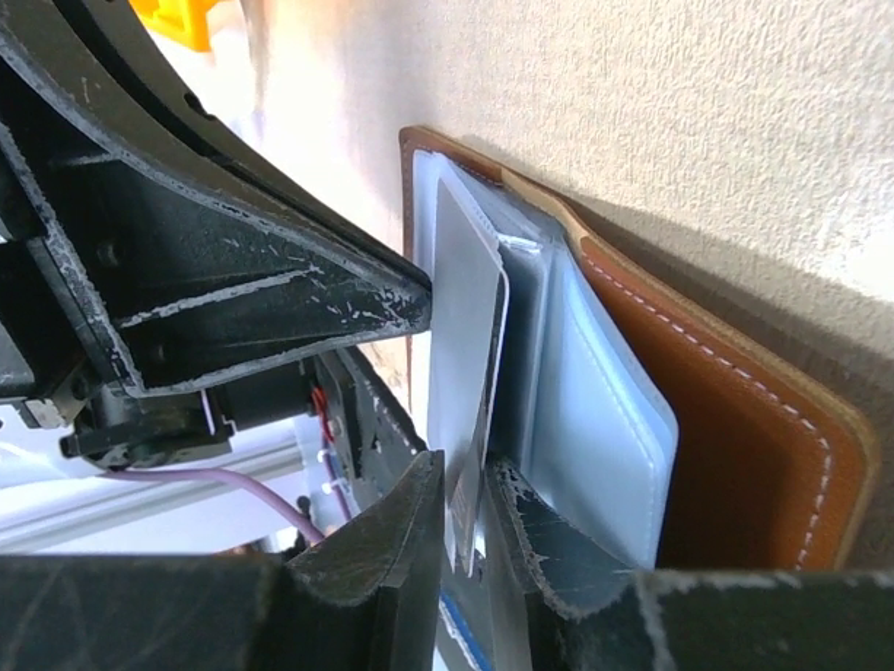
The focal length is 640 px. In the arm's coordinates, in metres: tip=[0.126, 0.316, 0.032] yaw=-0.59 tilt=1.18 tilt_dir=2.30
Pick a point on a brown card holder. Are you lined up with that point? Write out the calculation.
Brown card holder: pixel (776, 460)
Going straight down, the gripper lands at: (461, 470)
Gap right in the image ≈ 0.060 m
Gap up in the image ≈ 0.046 m
Image right, in the arm's axes = (cos(yaw), sin(yaw)) = (cos(-0.59), sin(-0.59)) = (0.831, -0.556)
Image up, in the arm's axes = (-sin(yaw), cos(yaw)) = (0.556, 0.831)
Move = gap right × image right + gap up × image up = 0.060 × (0.831, -0.556) + 0.046 × (0.556, 0.831) = (0.075, 0.005) m
Goal = tip + move = (0.126, 0.316) + (0.075, 0.005) = (0.201, 0.321) m
Distance to move = √(0.075² + 0.005²) = 0.075 m
Lined up (within 0.02 m)? 0.075 ≥ 0.02, so no
